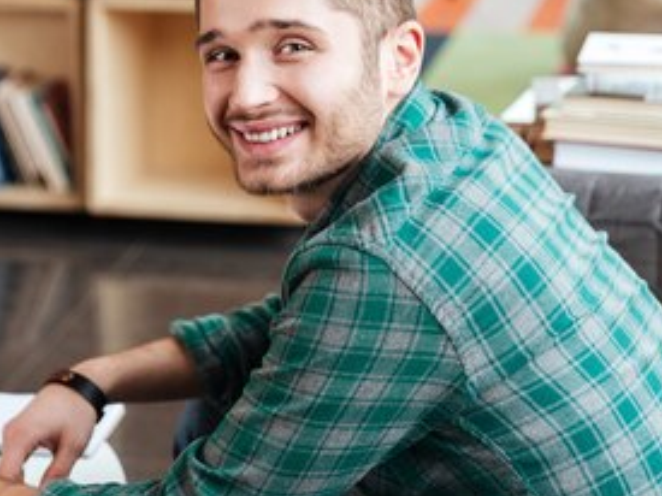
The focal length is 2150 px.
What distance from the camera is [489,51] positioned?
6.13m

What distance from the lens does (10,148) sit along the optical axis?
4.80m

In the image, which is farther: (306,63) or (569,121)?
(569,121)

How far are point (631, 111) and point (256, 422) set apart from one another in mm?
1316

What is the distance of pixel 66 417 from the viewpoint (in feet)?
7.06

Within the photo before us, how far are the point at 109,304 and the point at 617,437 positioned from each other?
2617 mm

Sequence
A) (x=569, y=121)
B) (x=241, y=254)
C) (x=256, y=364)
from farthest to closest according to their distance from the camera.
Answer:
(x=241, y=254), (x=569, y=121), (x=256, y=364)

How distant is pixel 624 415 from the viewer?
1.77m

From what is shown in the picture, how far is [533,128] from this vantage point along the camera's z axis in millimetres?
3025

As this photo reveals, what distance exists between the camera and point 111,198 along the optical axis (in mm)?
4721

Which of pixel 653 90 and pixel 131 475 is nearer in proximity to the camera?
pixel 653 90

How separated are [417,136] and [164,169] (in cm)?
312

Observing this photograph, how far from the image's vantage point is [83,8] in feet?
15.2

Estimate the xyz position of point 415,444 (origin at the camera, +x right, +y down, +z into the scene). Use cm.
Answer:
(7, 16, 176)

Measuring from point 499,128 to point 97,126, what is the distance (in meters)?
2.87

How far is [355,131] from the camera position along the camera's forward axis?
1797mm

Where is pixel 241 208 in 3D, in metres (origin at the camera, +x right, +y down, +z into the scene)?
(-0.19, -0.09, 4.65)

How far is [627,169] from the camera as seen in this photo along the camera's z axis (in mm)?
2854

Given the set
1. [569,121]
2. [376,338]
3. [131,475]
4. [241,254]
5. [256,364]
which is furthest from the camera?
[241,254]

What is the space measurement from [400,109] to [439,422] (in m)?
0.28

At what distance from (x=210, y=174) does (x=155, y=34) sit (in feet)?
1.11

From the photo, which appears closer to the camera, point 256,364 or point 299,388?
point 299,388

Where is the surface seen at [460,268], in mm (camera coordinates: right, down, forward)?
(101, 16, 1681)
